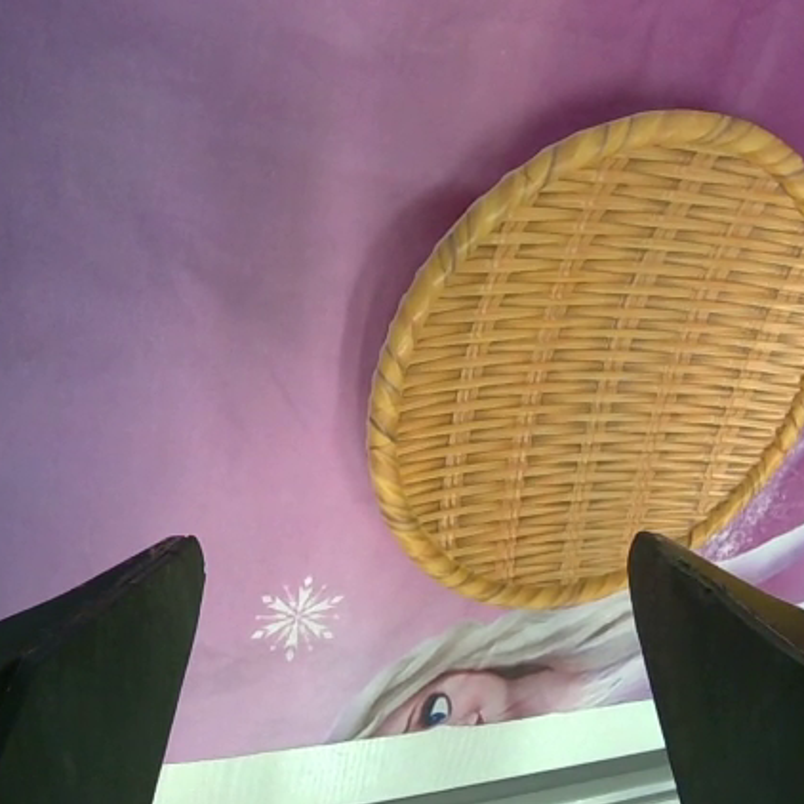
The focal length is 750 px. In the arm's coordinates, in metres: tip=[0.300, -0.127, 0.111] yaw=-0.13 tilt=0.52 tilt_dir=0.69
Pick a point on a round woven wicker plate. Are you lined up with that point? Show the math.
Round woven wicker plate: at (608, 357)
Spot straight below the gripper: (303, 386)
Offset right in the picture ~ 0.104 m
Offset up in the picture ~ -0.004 m
Picture right, in the arm's axes = (cos(yaw), sin(yaw)) = (cos(-0.13), sin(-0.13)) = (0.992, -0.130)
Picture up, in the arm's axes = (-sin(yaw), cos(yaw)) = (0.130, 0.992)
Move = offset right * picture right + offset up * picture up = 0.104 * (0.992, -0.130) + (-0.004) * (0.130, 0.992) = (0.103, -0.017) m
New position = tip + move = (0.300, -0.127) + (0.103, -0.017) = (0.403, -0.144) m
Length of the move = sqrt(0.103**2 + (-0.017)**2) = 0.104 m
Lined up (within 0.02 m)? 0.104 >= 0.02, so no
